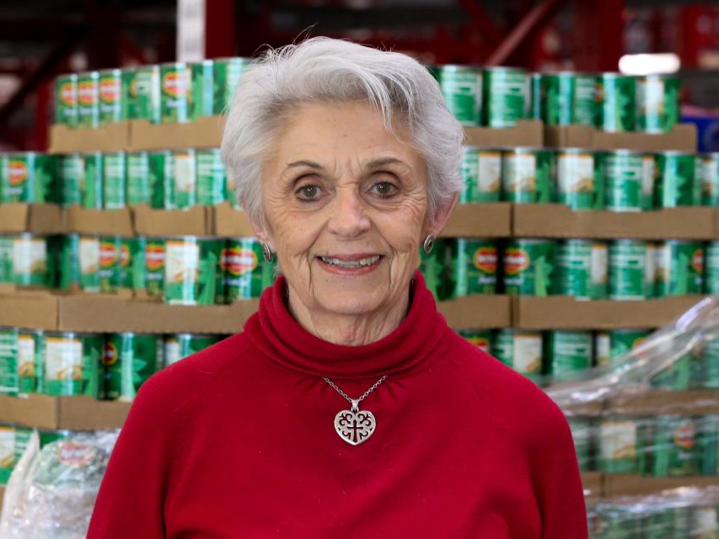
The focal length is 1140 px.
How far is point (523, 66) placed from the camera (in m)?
5.68

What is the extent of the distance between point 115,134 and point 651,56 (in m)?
14.4

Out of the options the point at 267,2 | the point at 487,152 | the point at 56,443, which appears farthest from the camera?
the point at 267,2

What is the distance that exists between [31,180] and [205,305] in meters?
0.87

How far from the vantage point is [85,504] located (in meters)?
2.35

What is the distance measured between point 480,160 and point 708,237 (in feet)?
2.29

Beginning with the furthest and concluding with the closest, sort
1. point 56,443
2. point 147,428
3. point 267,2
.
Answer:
1. point 267,2
2. point 56,443
3. point 147,428

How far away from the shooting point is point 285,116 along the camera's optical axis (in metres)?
1.60

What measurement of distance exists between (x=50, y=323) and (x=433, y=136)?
148 centimetres

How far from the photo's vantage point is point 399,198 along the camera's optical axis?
160cm

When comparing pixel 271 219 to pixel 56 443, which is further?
pixel 56 443

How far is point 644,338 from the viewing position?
309cm

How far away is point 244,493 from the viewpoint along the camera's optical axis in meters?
1.55

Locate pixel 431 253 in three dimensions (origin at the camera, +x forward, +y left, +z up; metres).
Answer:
(2.87, -0.18, 0.04)

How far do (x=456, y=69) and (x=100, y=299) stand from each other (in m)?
1.09

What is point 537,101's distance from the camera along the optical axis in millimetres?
3225

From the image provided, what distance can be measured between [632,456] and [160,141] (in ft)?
4.93

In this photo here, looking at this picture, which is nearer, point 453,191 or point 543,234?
point 453,191

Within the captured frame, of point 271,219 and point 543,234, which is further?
point 543,234

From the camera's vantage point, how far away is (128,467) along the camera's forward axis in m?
1.56

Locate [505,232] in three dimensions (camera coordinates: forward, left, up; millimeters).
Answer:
(2940, -376, 95)

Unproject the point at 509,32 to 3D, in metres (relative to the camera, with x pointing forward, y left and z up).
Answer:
(6.60, -0.87, 1.37)

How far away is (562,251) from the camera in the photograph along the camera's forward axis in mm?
3034
